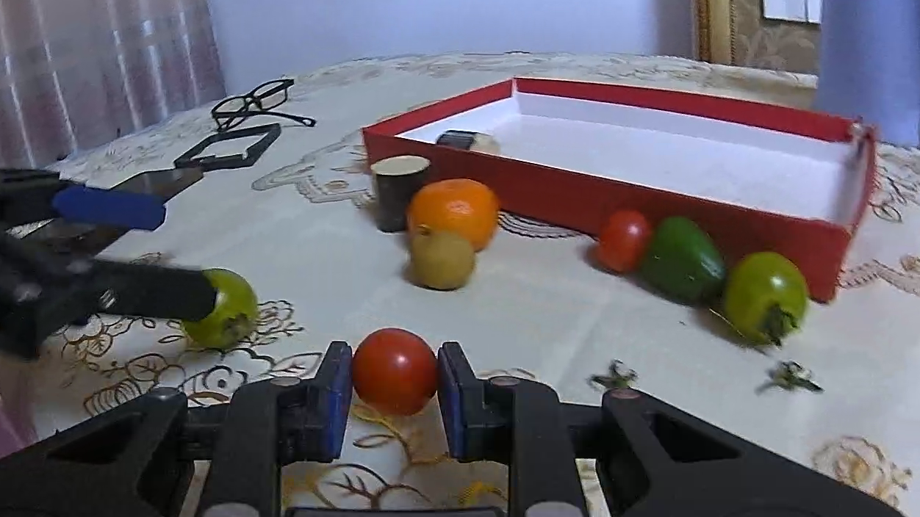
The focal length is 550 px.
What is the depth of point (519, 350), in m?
0.195
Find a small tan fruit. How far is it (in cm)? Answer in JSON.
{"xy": [442, 256], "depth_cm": 23.5}
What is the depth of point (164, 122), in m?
0.765
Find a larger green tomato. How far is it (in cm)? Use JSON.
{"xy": [234, 316], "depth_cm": 21.2}
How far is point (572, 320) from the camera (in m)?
0.206
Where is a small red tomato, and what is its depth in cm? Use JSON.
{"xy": [626, 233], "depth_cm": 22.6}
